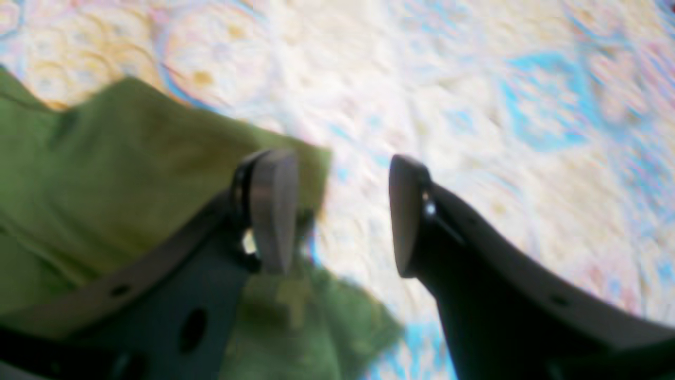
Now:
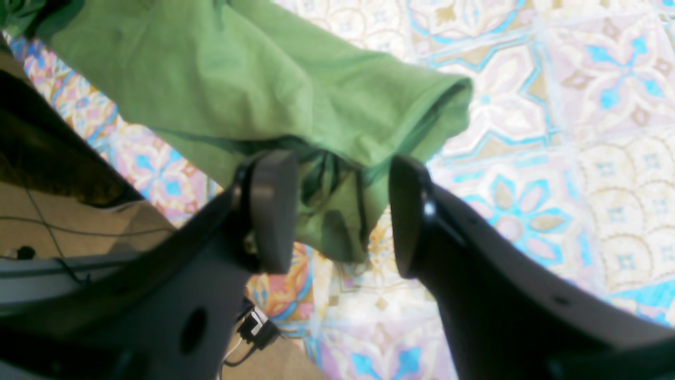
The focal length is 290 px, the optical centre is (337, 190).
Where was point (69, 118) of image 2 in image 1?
out of view
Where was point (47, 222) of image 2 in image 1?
out of view
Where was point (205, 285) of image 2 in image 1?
on the gripper
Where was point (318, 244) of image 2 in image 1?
hidden
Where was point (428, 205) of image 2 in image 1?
on the gripper
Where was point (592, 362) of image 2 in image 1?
on the gripper
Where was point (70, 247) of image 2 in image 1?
out of view
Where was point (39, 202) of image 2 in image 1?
out of view
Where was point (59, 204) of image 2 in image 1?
out of view
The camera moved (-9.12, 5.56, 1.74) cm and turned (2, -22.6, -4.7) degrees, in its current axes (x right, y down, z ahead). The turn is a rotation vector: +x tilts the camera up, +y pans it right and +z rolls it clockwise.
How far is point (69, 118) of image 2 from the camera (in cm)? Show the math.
In image 1: out of view, so can't triangulate
Depth by eye ≈ 28.9 cm
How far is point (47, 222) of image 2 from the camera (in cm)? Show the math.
In image 1: out of view, so can't triangulate
Depth by eye ≈ 125.5 cm
